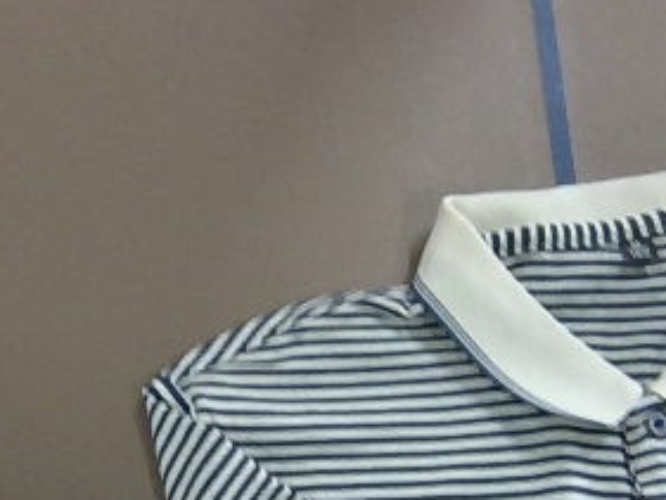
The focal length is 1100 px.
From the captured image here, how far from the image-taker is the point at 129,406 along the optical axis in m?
0.438

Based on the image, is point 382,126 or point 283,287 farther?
point 382,126

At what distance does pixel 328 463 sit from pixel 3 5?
0.252 m

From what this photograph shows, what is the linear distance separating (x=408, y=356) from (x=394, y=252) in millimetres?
49

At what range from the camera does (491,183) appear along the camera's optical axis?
1.664 ft

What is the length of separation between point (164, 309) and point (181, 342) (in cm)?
1.6

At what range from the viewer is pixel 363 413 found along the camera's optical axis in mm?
449

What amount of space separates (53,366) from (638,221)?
0.862ft

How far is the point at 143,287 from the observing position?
0.459m

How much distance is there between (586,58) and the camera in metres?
0.542

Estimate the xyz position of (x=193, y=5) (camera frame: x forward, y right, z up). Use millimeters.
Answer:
(517, -64, 111)

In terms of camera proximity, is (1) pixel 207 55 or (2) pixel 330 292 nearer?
(2) pixel 330 292

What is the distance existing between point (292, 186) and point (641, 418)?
0.177 meters

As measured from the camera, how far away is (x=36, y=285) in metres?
0.452

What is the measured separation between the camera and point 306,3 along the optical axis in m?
0.528

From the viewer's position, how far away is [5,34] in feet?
1.629

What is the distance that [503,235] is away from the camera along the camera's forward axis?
485 millimetres

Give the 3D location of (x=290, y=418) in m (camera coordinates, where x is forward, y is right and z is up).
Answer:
(0.442, -0.017, -0.068)

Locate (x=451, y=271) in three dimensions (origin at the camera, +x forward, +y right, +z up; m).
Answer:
(0.473, 0.050, -0.009)

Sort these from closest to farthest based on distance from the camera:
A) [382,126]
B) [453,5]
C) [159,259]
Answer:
[159,259] → [382,126] → [453,5]

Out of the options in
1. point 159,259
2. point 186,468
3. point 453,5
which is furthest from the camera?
point 453,5

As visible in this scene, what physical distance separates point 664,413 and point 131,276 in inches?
9.07

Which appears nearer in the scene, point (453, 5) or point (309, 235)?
point (309, 235)
